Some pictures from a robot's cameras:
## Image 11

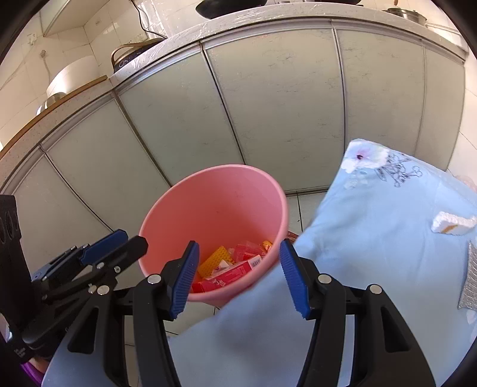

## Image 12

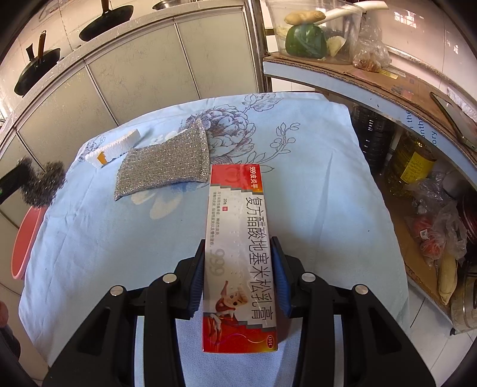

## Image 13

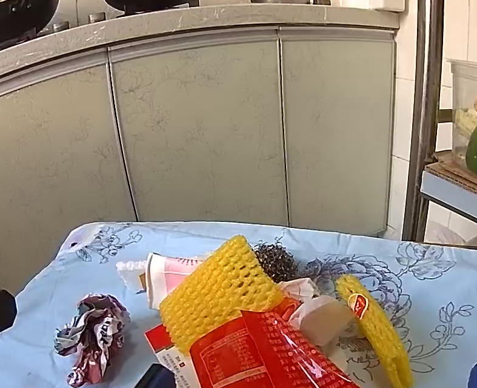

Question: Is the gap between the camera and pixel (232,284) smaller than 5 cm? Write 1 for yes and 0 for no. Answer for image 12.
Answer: 0

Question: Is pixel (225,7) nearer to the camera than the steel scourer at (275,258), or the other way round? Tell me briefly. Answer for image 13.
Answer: The steel scourer at (275,258), it seems.

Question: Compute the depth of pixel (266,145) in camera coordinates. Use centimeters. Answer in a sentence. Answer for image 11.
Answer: It's roughly 64.7 cm from the lens.

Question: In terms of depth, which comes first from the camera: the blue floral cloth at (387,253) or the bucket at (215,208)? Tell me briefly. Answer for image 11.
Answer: The blue floral cloth, by the look of it.

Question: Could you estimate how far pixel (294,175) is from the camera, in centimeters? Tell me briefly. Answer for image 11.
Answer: 73.6 cm, roughly.

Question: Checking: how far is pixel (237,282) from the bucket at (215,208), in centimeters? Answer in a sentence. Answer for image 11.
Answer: That's roughly 21.6 cm.

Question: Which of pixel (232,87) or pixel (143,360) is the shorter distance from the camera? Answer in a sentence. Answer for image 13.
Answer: Pixel (143,360) sits closer.

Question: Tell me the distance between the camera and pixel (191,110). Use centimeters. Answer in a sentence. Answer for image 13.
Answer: The depth is 83.5 cm.

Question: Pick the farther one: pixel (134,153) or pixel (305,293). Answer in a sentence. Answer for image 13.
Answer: Pixel (134,153) is farther.

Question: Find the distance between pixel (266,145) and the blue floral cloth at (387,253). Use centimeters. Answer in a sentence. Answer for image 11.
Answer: That's roughly 56.7 cm.

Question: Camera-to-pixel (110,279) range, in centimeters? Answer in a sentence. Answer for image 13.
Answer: It's 38.1 cm away.

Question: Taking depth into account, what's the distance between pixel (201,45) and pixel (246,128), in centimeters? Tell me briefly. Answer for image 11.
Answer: Close to 33.0 cm.

